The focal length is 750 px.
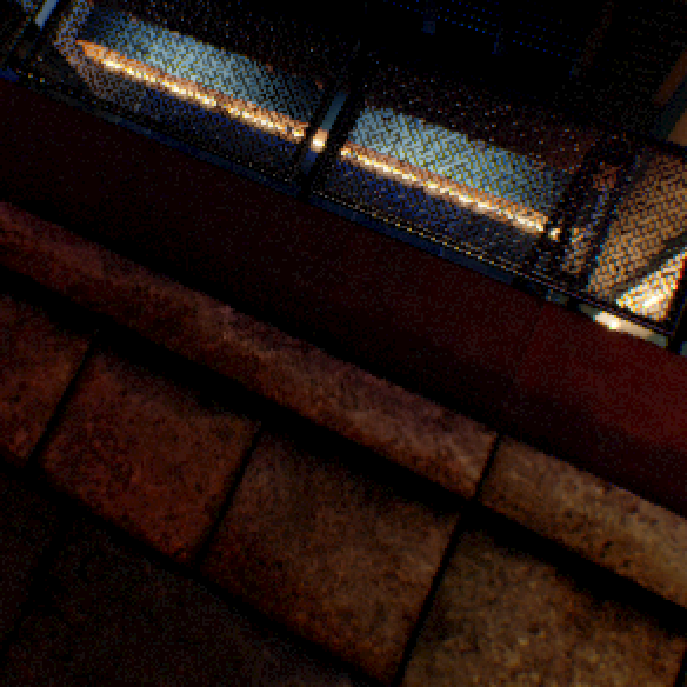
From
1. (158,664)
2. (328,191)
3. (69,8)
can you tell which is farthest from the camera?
(69,8)

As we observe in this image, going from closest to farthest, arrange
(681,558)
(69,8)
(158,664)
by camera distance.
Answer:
(681,558), (158,664), (69,8)

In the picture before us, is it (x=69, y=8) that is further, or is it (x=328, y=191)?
(x=69, y=8)

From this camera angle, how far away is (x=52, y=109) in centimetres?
518

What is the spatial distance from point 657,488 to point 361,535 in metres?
1.66

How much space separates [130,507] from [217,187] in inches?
83.2

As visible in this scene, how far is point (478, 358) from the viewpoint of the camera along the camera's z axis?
472cm

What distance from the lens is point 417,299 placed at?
4792 mm

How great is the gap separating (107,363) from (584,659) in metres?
3.07

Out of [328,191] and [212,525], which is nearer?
[212,525]

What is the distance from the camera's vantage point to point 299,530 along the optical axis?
4.46 m

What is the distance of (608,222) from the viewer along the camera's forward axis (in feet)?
15.9

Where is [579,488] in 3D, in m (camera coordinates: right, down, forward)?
(1.19, 0.70, 4.22)

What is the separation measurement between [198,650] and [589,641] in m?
2.06

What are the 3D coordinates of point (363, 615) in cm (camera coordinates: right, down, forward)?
(8, 142, 437)

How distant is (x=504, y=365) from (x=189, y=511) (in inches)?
80.6

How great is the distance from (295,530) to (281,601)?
37 cm

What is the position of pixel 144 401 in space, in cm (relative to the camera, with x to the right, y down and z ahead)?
(-124, 33, 462)

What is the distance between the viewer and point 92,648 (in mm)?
4475

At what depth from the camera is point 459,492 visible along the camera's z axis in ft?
14.0

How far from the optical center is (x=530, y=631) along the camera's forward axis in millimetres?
4304

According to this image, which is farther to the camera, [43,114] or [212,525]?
[43,114]

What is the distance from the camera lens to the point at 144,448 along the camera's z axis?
15.0 feet
